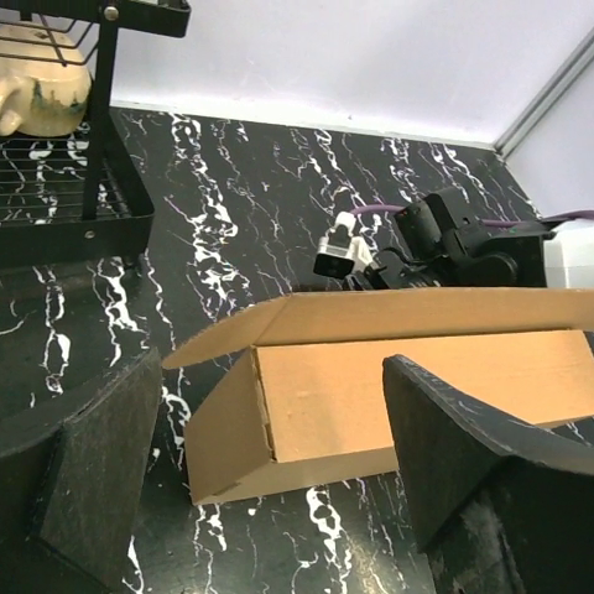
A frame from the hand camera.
Along the approach direction, how far must the gripper still advance to reach the box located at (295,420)? Reply in plain English.
Answer: Counting only the direction the gripper points, the box is ahead of the jaw tips by 0.029 meters.
How far sideways must you move the gripper to be aligned with the box? Reply in plain English.
Answer: Relative to the jaws, the side-to-side position of the box is 0.009 meters right.
